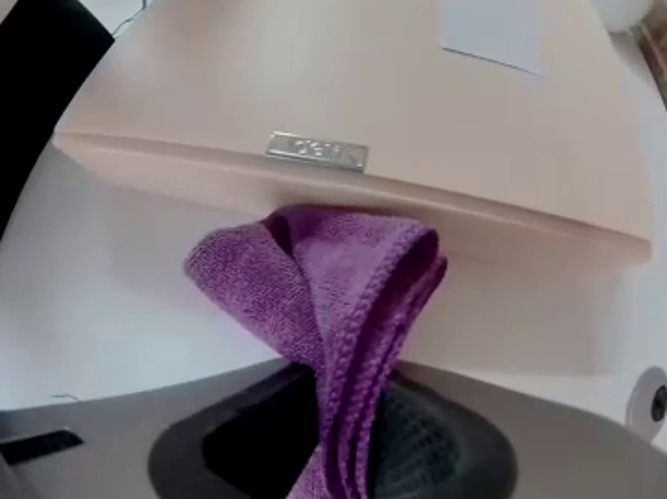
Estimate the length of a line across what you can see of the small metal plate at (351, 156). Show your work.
Actual size ≈ 3.7 cm
Edge pixels: (269, 144), (366, 159)
Size in the image = sqrt((366 - 269)^2 + (159 - 144)^2) = 98 px
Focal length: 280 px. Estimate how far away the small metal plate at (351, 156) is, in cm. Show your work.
Depth = focal length * actual size / size in the image = 280 * 3.7 / 98 = 10.6 cm
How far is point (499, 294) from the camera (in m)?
0.136
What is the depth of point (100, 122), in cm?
11.5
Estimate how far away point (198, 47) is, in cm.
12.6
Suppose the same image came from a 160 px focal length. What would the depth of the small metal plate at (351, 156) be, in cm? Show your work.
Depth = focal length * actual size / size in the image = 160 * 3.7 / 98 = 6.0 cm
